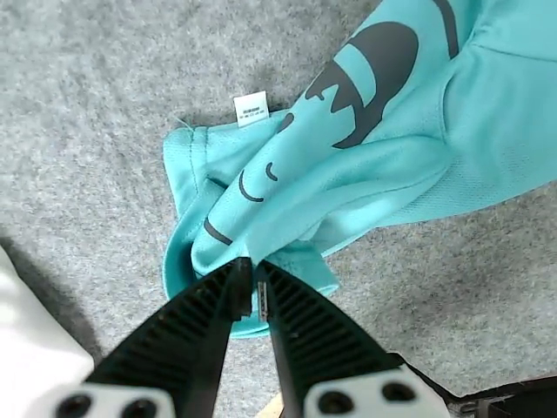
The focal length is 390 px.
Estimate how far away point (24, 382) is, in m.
0.257
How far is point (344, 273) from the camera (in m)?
0.224
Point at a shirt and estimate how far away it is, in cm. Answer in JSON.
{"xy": [392, 157], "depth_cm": 16.8}
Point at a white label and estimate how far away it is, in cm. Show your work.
Pixel: (251, 108)
Edge pixels: (236, 112), (267, 106)
Span in pixels = √((267 - 236)² + (112 - 106)²) = 32 px
Actual span ≈ 1.5 cm
Distance from the camera = focal length × actual span / span in pixels = 390 × 1.5 / 32 = 18.3 cm
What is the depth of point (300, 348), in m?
0.093
